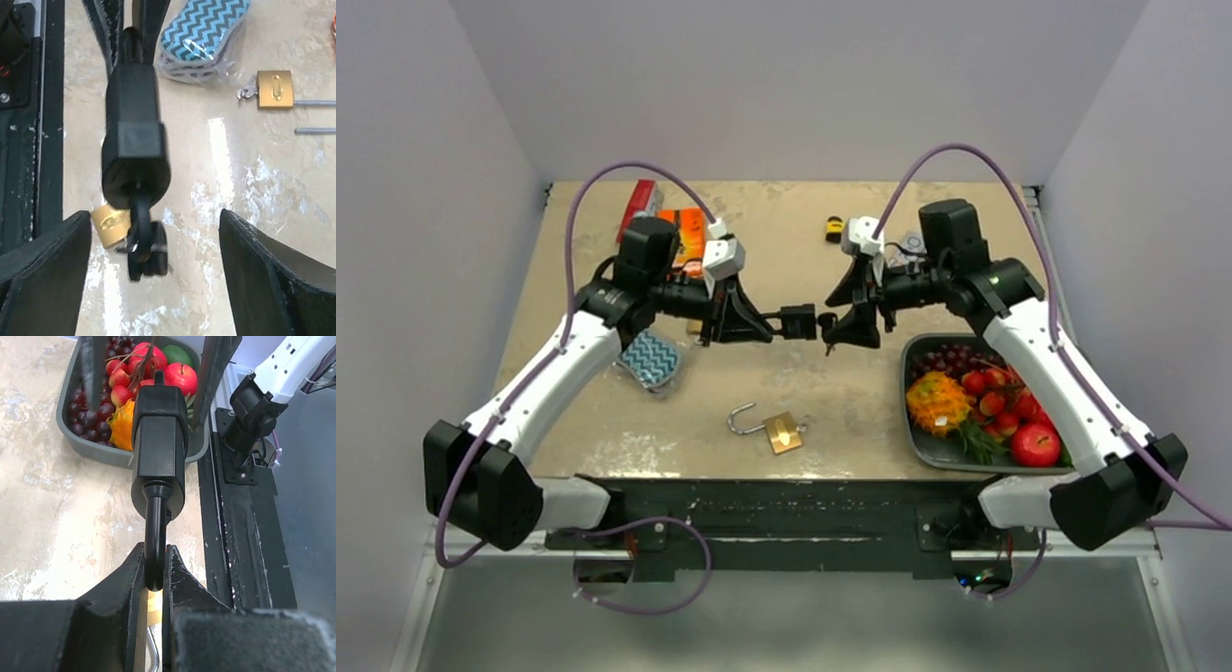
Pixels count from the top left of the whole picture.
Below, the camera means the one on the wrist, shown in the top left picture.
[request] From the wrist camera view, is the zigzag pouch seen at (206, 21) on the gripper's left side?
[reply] No
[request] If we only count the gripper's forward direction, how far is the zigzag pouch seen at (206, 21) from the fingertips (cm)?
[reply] 36.9 centimetres
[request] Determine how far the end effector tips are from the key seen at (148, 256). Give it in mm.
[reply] 20 millimetres
